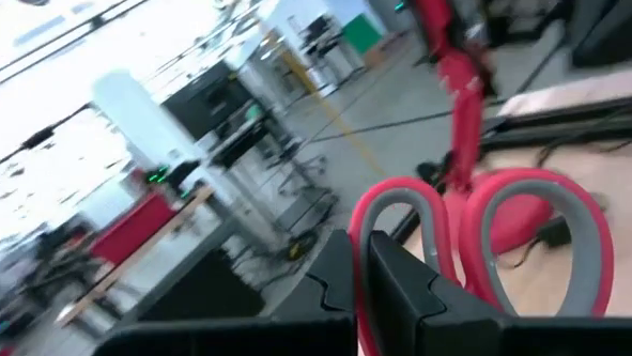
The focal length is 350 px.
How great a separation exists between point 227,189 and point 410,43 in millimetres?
4285

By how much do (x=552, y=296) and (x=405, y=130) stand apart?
305.4cm

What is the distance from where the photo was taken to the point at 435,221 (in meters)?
0.096

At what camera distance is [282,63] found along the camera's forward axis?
484.3 cm

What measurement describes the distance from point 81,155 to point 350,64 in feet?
13.141

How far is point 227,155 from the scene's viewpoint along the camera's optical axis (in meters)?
2.625

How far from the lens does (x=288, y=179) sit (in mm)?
3395

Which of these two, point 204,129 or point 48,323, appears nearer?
point 204,129

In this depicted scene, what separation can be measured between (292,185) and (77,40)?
2354 mm

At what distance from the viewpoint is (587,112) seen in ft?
1.510

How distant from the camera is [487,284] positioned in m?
0.088

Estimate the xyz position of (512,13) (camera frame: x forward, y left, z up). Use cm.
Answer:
(22.4, -13.0, 10.9)

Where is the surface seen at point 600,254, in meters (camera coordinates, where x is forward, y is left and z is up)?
(0.090, -0.077, -0.021)

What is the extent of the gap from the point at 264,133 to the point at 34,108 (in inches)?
79.34

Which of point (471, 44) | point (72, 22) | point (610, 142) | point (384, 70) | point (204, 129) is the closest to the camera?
point (471, 44)

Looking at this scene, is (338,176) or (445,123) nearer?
(445,123)

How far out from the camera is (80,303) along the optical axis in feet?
6.849

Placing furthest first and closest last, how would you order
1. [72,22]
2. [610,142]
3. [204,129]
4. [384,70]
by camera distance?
1. [384,70]
2. [72,22]
3. [204,129]
4. [610,142]

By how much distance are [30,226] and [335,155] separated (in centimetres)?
294.9

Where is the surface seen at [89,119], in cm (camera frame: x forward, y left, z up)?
(306.2, 196.3, 50.8)

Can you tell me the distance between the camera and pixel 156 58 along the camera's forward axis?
367.4 cm

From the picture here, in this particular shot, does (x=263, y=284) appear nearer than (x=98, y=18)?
Yes

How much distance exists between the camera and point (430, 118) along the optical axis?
309.6 centimetres
